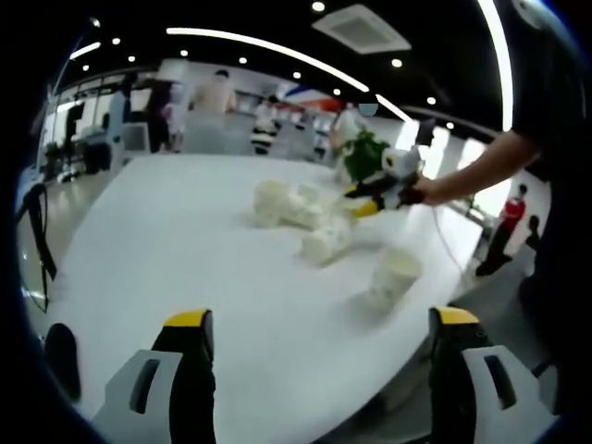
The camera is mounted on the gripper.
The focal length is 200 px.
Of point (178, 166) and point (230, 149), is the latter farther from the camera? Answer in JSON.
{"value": true}
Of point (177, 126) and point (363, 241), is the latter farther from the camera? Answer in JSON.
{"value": false}
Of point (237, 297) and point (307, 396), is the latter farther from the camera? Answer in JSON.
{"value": false}
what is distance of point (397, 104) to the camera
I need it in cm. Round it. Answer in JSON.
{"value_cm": 431}
